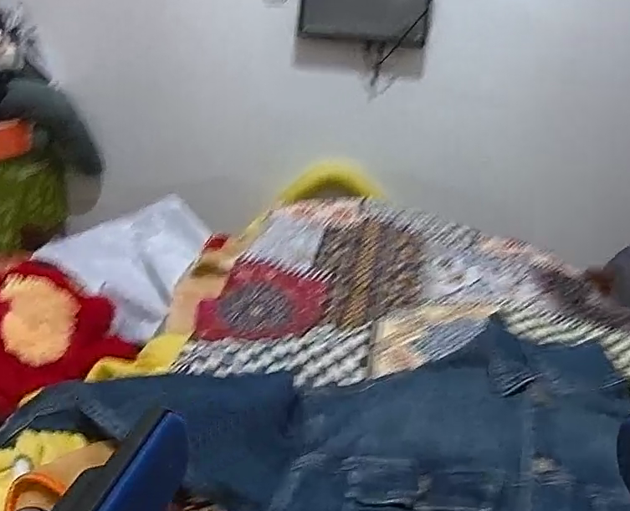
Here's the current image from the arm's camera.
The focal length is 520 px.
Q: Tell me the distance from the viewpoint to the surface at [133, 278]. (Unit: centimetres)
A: 95
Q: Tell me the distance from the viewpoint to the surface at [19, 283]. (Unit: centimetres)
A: 67
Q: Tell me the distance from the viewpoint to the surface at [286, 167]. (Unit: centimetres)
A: 175
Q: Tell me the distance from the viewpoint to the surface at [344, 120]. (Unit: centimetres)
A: 167
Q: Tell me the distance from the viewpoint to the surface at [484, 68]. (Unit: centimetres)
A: 155
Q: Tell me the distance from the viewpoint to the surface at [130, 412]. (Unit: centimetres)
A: 43
